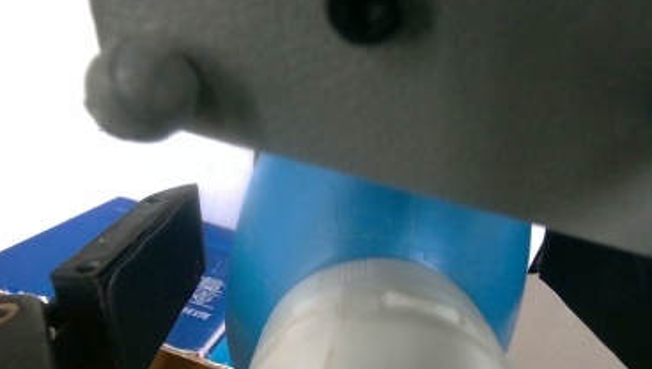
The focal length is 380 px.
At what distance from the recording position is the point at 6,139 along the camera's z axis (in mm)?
350

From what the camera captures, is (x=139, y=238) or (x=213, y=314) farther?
(x=213, y=314)

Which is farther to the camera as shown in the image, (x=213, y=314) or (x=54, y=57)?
(x=54, y=57)

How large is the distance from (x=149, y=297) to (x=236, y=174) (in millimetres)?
278

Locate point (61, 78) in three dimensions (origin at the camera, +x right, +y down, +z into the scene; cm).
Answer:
(-23.1, -9.2, 33.2)

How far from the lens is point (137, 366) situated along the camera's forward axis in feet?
0.234

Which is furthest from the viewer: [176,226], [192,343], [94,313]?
[192,343]

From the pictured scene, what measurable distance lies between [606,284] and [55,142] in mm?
411

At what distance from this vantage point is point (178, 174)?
350 mm

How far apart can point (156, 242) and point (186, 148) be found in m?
0.284

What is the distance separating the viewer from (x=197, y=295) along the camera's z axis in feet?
0.829

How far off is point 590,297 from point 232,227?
0.319 meters

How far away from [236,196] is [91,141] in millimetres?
140

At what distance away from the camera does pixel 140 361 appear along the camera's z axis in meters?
0.073

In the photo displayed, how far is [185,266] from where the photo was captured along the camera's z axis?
3.47 inches

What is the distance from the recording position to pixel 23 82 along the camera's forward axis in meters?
0.334

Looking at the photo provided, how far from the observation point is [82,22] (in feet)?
1.044

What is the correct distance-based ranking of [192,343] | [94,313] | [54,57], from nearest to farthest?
1. [94,313]
2. [192,343]
3. [54,57]

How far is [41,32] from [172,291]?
0.351 m

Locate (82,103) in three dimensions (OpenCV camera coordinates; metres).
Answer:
(-0.216, -0.071, 0.338)

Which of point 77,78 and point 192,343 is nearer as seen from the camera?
point 192,343

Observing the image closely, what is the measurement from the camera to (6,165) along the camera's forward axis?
35.6 centimetres

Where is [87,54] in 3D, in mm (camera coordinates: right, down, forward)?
(-204, -112, 325)
